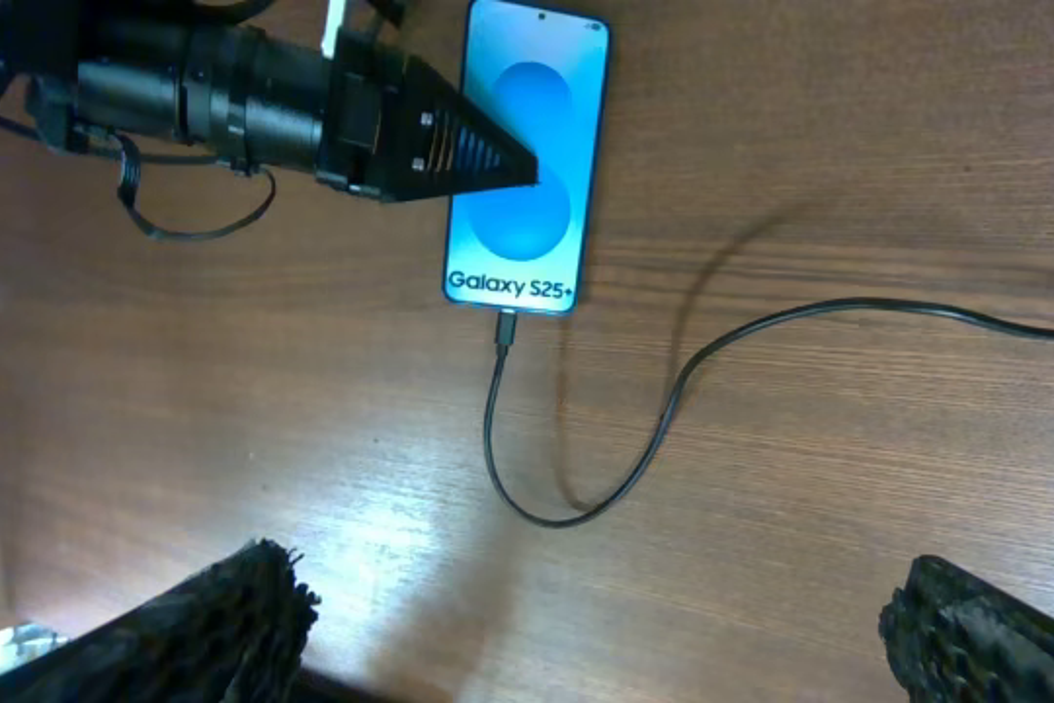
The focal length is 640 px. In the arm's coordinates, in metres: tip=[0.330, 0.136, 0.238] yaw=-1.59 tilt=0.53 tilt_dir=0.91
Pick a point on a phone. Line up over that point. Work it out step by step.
Phone: pixel (537, 47)
Where the gripper would land: (816, 366)
Error right in the image ≈ -0.147 m
Error up in the image ≈ 0.165 m
Image right, in the arm's axes = (cos(yaw), sin(yaw)) = (cos(-1.59), sin(-1.59)) = (-0.019, -1.000)
Image up, in the arm's axes = (-sin(yaw), cos(yaw)) = (1.000, -0.019)
Move = error right × image right + error up × image up = -0.147 × (-0.019, -1.000) + 0.165 × (1.000, -0.019) = (0.168, 0.144) m
Goal = tip + move = (0.330, 0.136) + (0.168, 0.144) = (0.498, 0.280) m
Length of the move = √(0.168² + 0.144²) = 0.221 m
Lined up before the move (within 0.02 m)? 0.221 ≥ 0.02, so no
